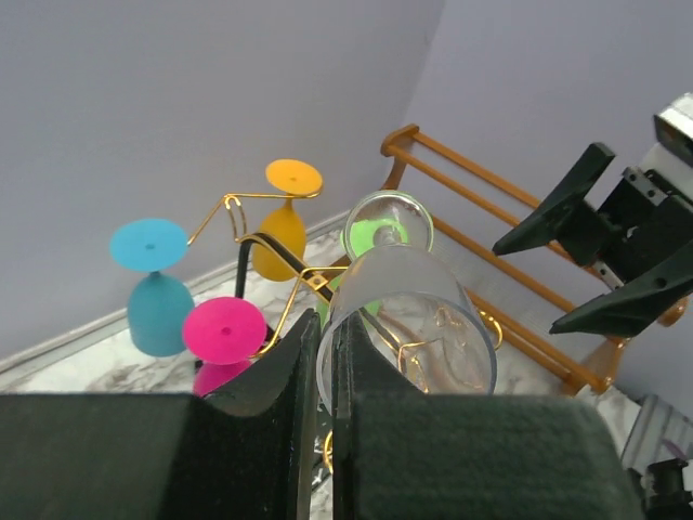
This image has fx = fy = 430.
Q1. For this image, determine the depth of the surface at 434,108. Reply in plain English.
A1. Looking through the camera, the surface at 434,108 is about 93.0 cm away.

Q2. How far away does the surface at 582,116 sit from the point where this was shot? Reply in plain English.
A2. The estimated depth of the surface at 582,116 from the camera is 74.8 cm.

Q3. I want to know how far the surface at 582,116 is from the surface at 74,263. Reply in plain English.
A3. The vector from the surface at 582,116 to the surface at 74,263 has a length of 85.9 cm.

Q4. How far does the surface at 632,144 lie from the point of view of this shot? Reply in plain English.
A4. From the lens, the surface at 632,144 is about 71.5 cm away.

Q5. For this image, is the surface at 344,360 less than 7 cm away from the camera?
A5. nope

